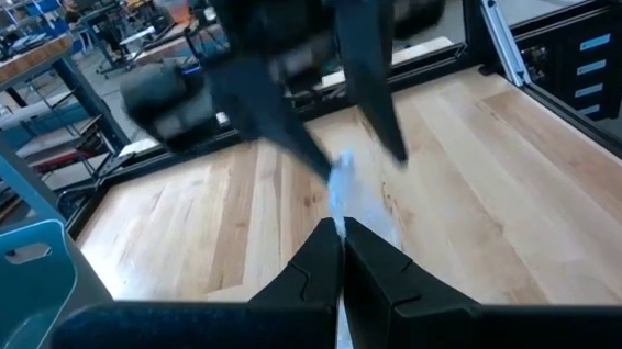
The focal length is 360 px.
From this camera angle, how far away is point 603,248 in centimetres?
29.0

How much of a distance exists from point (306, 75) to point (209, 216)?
35.8 cm

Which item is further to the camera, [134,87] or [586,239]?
[586,239]

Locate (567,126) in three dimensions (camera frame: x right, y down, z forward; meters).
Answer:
(0.297, -0.055, 0.412)

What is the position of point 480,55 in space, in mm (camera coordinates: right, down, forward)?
(276, -194, 577)

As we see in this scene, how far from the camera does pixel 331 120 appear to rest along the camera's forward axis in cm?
61.3

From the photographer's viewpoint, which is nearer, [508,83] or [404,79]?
[508,83]

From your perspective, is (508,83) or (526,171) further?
(508,83)

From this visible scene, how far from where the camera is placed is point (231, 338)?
1.37 inches

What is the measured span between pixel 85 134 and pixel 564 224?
1821mm

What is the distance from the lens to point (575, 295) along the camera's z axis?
269 millimetres

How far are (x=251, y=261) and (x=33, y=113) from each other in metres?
1.78

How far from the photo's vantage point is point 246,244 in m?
0.44

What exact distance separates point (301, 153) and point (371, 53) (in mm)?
58

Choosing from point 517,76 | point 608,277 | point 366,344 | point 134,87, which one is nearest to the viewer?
point 366,344

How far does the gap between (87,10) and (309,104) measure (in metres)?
5.17

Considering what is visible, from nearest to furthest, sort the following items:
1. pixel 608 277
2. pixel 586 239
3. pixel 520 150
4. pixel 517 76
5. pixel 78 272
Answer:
pixel 608 277
pixel 586 239
pixel 78 272
pixel 520 150
pixel 517 76

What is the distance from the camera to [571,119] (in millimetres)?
419

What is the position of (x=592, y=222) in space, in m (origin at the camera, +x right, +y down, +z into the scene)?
(0.246, 0.042, 0.311)

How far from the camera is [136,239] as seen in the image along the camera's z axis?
522 mm

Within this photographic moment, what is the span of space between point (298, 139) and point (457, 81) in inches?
19.60

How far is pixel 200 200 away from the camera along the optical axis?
0.55 metres

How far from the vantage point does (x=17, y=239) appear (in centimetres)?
40.0
